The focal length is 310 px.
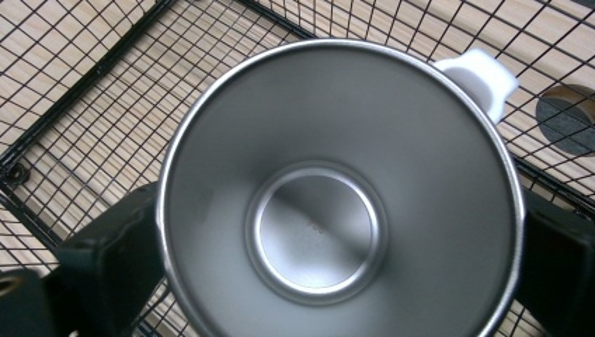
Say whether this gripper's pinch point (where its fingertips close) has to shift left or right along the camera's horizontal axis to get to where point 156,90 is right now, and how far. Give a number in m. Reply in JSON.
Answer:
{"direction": "left", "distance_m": 0.106}

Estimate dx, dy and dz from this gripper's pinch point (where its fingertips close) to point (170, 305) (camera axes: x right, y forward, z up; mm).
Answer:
(-78, 55, -69)

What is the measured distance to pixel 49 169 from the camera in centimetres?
19.6

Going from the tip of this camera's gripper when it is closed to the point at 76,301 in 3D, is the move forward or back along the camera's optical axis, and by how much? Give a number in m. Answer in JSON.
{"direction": "back", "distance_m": 0.061}

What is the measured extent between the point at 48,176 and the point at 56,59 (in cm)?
8.8

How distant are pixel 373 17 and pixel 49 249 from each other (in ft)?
0.838

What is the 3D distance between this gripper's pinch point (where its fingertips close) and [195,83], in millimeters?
141

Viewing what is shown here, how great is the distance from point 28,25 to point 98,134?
0.370 feet

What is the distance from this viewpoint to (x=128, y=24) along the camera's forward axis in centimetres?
22.6

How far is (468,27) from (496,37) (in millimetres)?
20

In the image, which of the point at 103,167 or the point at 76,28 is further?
the point at 76,28

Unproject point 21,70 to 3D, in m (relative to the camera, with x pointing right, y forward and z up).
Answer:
(-0.197, 0.217, 0.070)

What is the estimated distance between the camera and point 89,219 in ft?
0.608

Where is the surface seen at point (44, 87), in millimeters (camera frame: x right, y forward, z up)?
(-178, 213, 57)

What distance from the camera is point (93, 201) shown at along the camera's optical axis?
189mm

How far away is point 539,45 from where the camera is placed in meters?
0.203

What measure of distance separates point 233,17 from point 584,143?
0.243 meters

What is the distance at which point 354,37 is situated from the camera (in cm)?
21.0

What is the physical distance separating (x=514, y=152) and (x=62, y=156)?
0.285 meters

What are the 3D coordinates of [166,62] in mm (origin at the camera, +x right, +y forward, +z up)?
(-93, 216, 75)

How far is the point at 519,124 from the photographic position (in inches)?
7.45

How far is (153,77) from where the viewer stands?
0.697 feet

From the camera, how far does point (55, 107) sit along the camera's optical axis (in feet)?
0.671

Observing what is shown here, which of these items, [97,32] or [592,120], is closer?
[592,120]
